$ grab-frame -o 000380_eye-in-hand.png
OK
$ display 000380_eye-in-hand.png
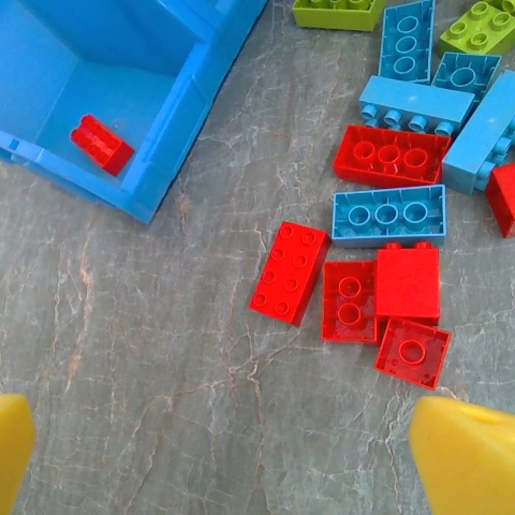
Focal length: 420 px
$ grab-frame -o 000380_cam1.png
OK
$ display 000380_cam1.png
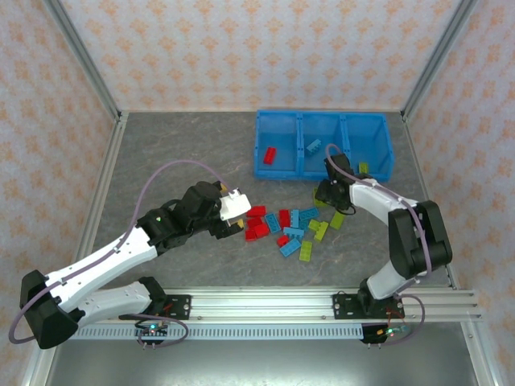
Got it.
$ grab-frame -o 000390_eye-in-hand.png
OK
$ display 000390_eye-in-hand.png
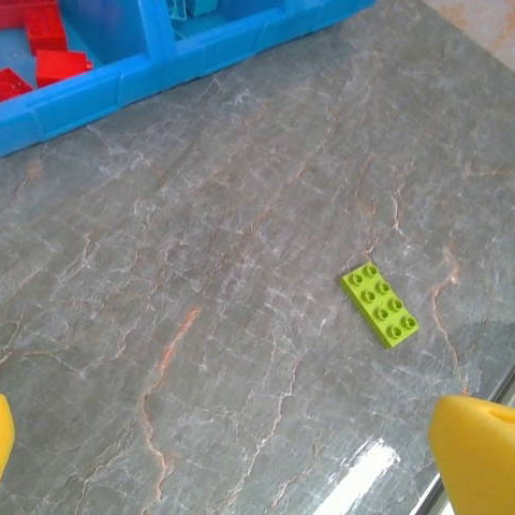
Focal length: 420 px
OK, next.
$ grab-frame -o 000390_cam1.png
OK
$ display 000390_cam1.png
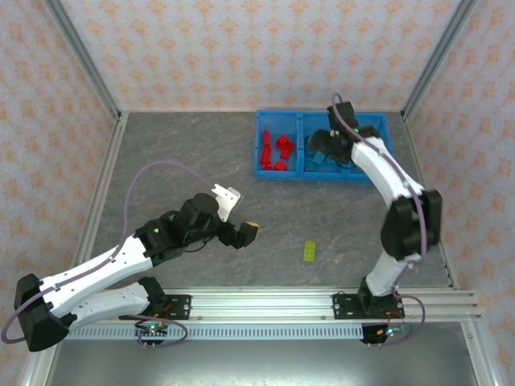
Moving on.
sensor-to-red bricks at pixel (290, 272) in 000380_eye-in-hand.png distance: 0.274 m
